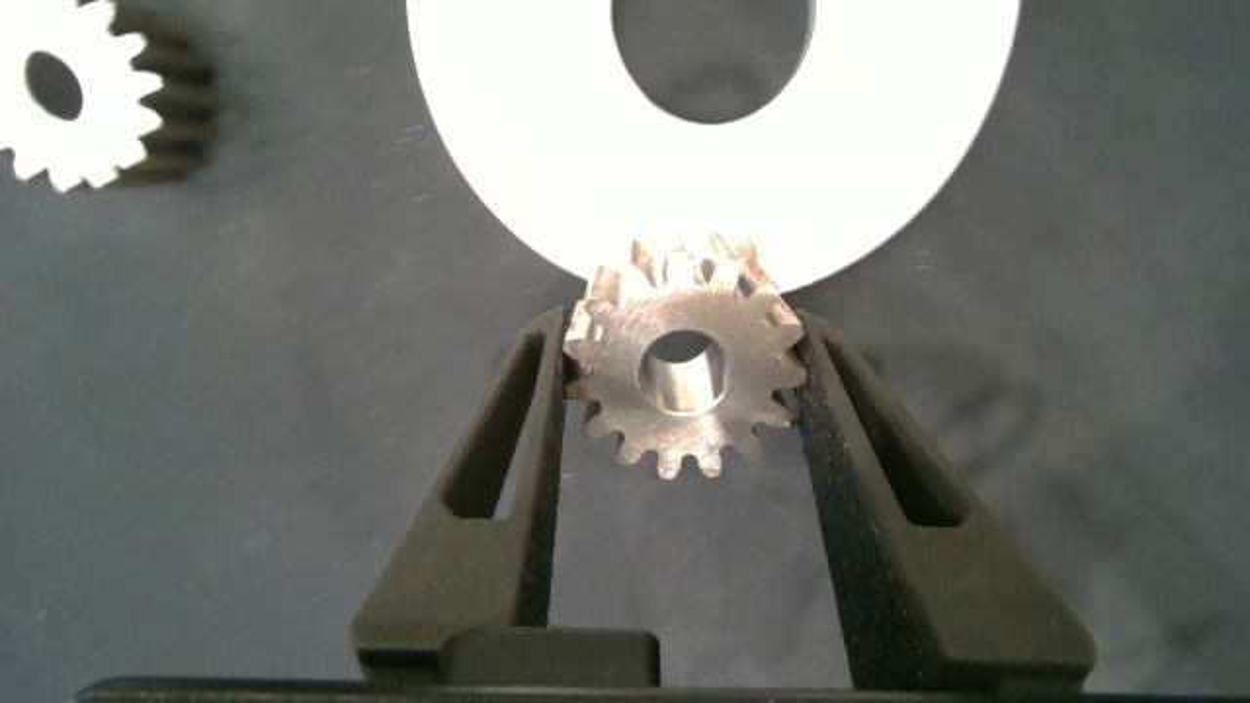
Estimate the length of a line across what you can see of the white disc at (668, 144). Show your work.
True size: about 12.7 cm
Edge pixels: (446, 144), (967, 144)
Size in pixels = 967 - 446 = 521 px
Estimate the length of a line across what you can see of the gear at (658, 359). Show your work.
True size: about 3.6 cm
Edge pixels: (576, 367), (790, 348)
Size in pixels = sqrt((790 - 576)^2 + (367 - 348)^2) = 215 px
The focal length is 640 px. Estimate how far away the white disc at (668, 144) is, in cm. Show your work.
Depth = focal length * true size / size in pixels = 640 * 12.7 / 521 = 15.6 cm
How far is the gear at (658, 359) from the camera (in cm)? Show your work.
Depth = focal length * true size / size in pixels = 640 * 3.6 / 215 = 10.7 cm
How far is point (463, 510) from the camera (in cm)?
8.1
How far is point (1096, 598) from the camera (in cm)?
19.9
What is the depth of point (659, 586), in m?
0.20
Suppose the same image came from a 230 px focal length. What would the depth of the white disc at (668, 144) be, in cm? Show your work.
Depth = focal length * true size / size in pixels = 230 * 12.7 / 521 = 5.6 cm
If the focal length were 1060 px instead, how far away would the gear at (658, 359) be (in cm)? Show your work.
Depth = focal length * true size / size in pixels = 1060 * 3.6 / 215 = 17.7 cm
